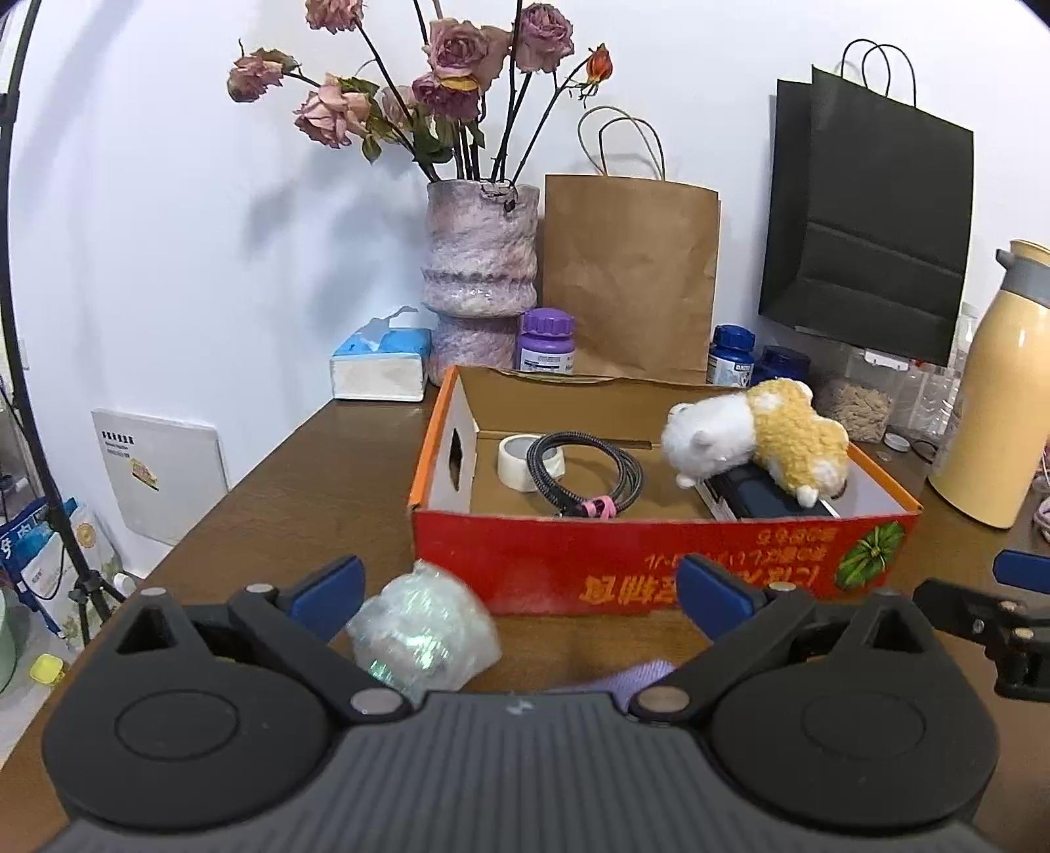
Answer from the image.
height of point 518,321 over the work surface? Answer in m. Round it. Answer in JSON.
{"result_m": 0.09}
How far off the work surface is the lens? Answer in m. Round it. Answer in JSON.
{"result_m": 0.20}
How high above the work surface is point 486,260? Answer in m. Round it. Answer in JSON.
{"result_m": 0.16}
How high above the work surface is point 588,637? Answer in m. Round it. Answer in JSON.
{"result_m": 0.00}
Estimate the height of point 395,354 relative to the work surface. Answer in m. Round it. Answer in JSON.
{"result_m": 0.06}
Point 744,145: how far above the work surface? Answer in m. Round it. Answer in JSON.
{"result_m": 0.35}
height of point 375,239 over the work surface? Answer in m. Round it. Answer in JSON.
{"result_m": 0.17}
